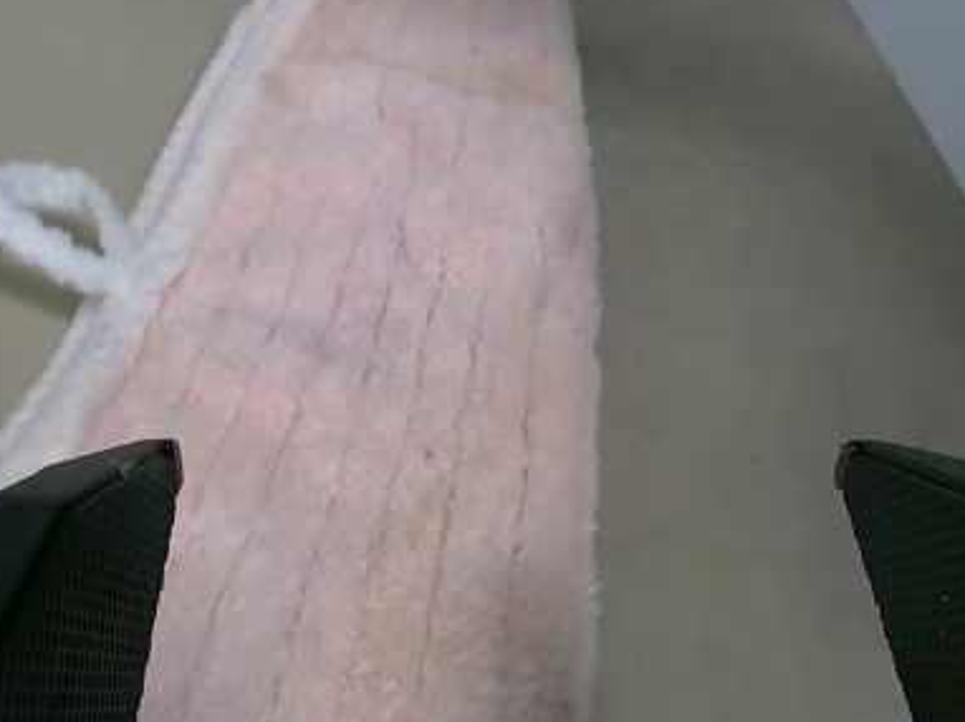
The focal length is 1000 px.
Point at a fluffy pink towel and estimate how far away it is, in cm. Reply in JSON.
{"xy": [342, 301], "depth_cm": 22.0}
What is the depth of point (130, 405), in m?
0.190
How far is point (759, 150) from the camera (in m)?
0.309
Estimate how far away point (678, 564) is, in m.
0.190
